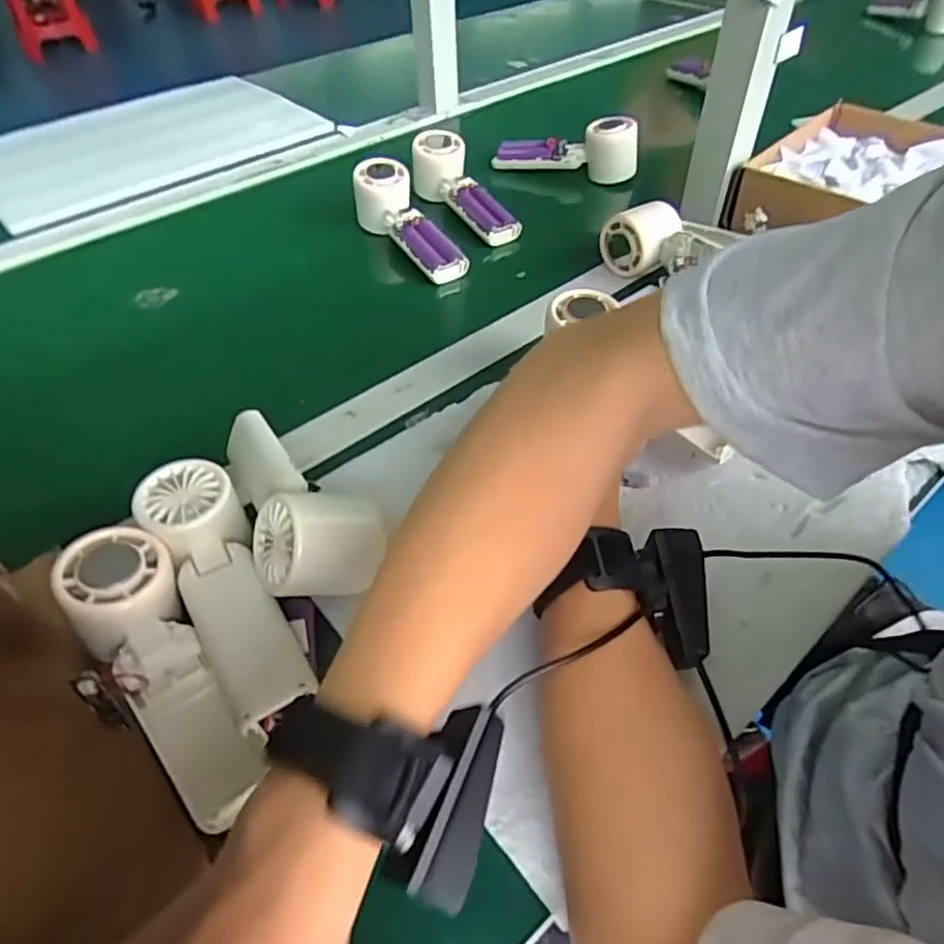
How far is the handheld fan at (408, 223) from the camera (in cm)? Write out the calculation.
Edges: (360, 162), (442, 285)
Actual span ~ 15.0 cm
Span in pixels = sqrt((442 - 360)**2 + (285 - 162)**2) = 148 px
Focal length ~ 650 px
Depth = focal length * actual span / span in pixels = 650 * 15.0 / 148 = 65.9 cm
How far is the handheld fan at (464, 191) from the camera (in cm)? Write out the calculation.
Edges: (418, 133), (498, 247)
Actual span ~ 15.0 cm
Span in pixels = sqrt((498 - 418)**2 + (247 - 133)**2) = 139 px
Depth = focal length * actual span / span in pixels = 650 * 15.0 / 139 = 70.1 cm
